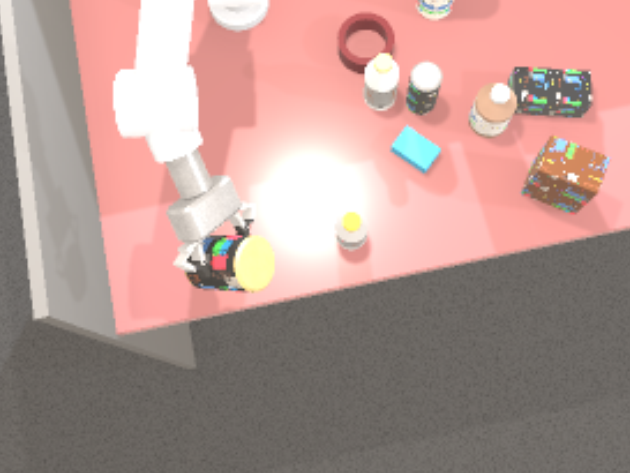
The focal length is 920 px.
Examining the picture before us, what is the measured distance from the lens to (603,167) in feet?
4.804

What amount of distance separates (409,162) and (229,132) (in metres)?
0.326

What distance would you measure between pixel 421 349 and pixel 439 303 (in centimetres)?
12.9

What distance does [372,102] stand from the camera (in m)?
1.624

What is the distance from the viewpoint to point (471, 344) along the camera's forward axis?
8.034 ft

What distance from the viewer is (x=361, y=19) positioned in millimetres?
1640

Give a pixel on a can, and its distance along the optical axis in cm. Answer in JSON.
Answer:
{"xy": [236, 264], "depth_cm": 119.4}

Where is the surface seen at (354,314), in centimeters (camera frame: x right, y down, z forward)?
(10.2, 20.3, 247.1)

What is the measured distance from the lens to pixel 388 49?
1.628 m

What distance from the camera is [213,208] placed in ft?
3.944

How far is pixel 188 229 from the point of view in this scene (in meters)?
1.184

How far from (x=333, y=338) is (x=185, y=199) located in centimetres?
131.4

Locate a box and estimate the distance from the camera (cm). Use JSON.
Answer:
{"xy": [566, 176], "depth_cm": 146.3}

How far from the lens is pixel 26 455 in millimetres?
2429

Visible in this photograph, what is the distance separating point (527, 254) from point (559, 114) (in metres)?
0.905

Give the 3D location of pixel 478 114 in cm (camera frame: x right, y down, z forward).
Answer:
(27.6, -20.6, 155.9)
